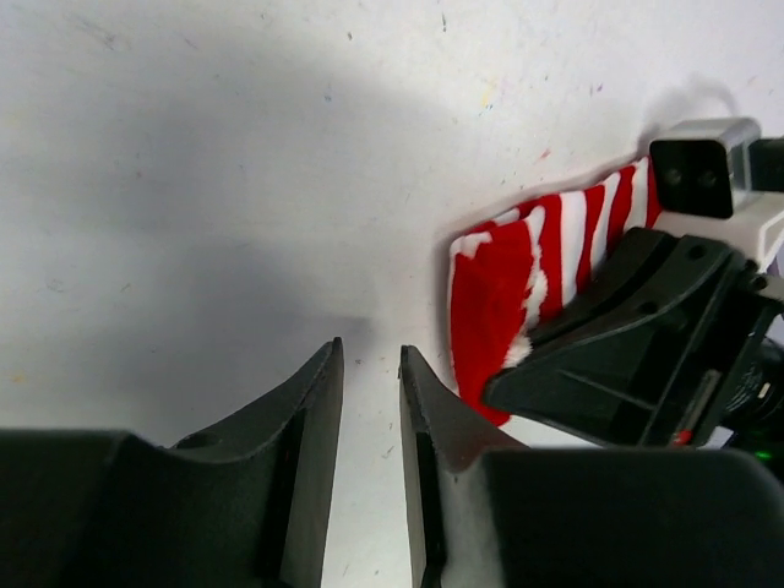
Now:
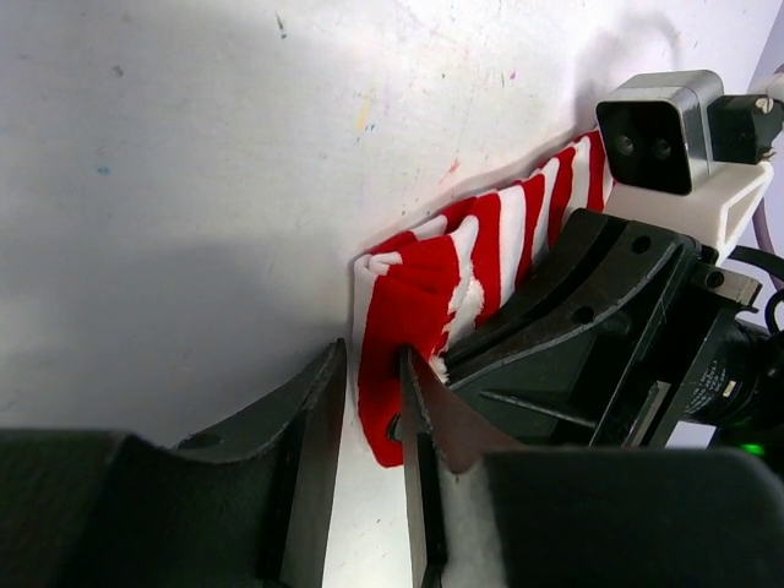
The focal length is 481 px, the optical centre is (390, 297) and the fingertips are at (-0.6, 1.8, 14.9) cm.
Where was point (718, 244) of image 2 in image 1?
[759, 257]
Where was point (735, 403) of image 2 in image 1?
[767, 406]
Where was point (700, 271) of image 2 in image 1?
[745, 277]
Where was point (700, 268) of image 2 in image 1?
[745, 275]
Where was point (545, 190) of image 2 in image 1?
[605, 201]
